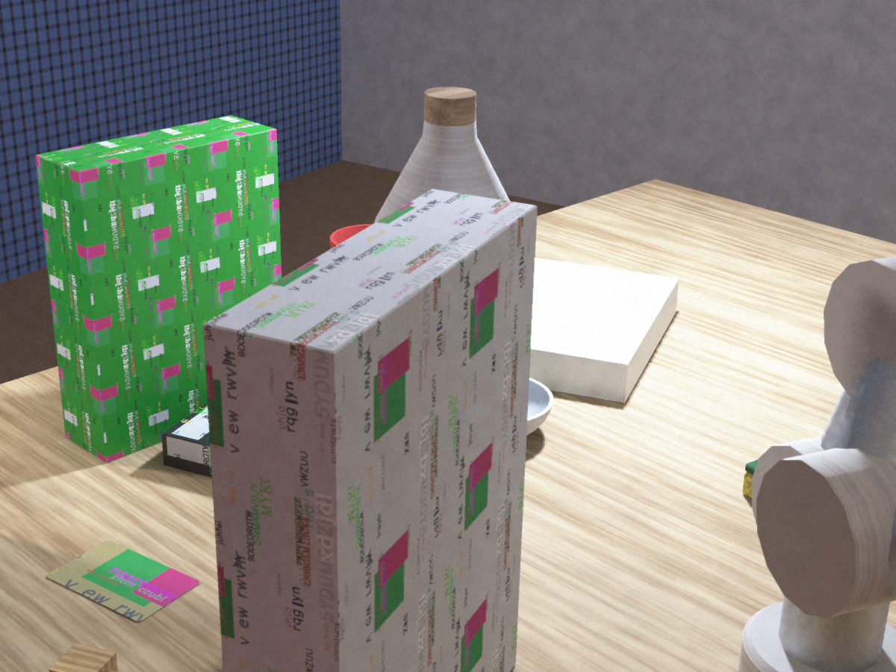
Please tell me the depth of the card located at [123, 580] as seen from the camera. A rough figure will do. 85 centimetres.
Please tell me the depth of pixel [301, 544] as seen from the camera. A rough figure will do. 54 centimetres.
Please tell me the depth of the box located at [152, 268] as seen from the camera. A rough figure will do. 97 centimetres.
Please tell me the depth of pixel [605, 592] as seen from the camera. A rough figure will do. 85 centimetres.
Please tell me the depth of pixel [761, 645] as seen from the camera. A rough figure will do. 75 centimetres.
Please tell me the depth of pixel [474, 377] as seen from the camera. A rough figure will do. 64 centimetres.
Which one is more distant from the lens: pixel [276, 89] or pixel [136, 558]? Pixel [276, 89].
